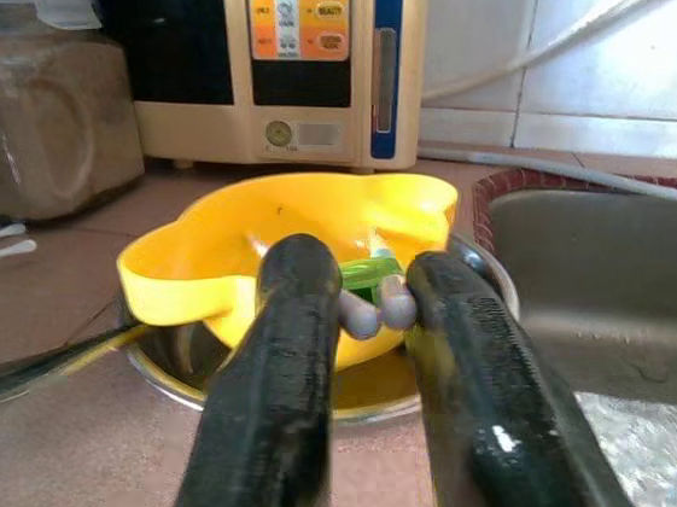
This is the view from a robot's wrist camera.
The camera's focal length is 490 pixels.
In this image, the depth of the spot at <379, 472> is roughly 15.4cm.
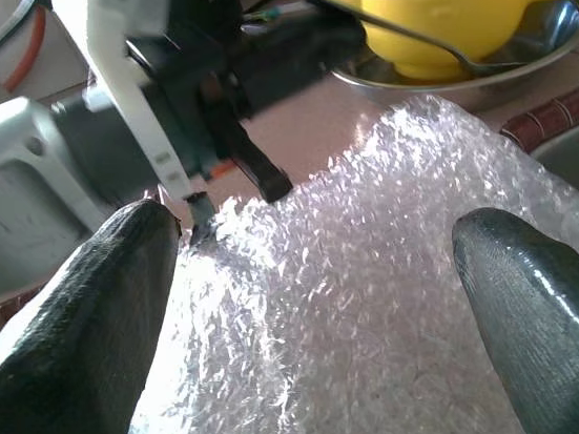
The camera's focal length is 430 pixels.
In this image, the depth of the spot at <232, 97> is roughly 17.0cm.
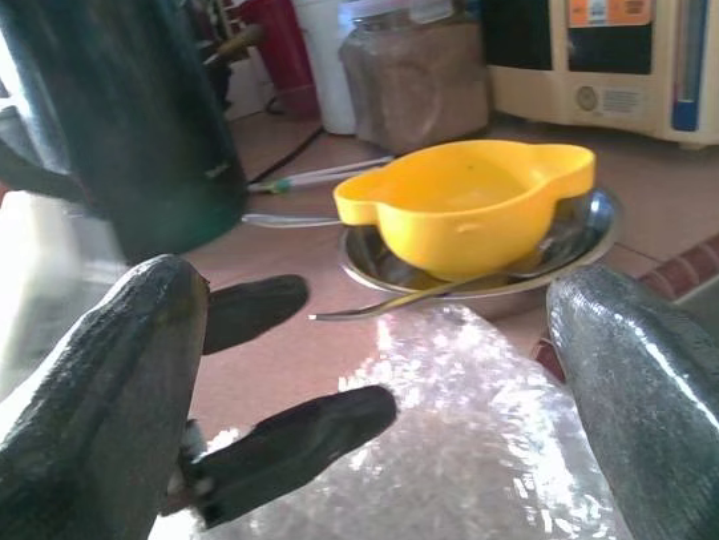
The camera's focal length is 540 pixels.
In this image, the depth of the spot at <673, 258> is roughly 28.6cm.
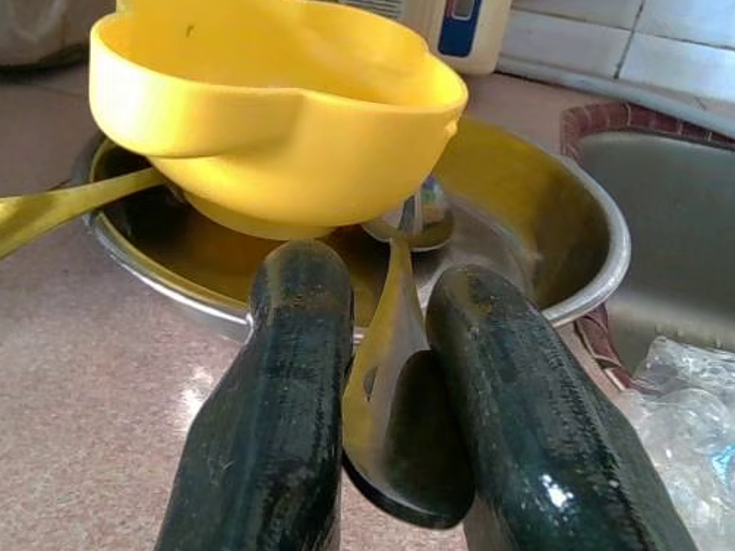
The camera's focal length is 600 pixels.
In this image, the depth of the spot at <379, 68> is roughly 22.9cm.
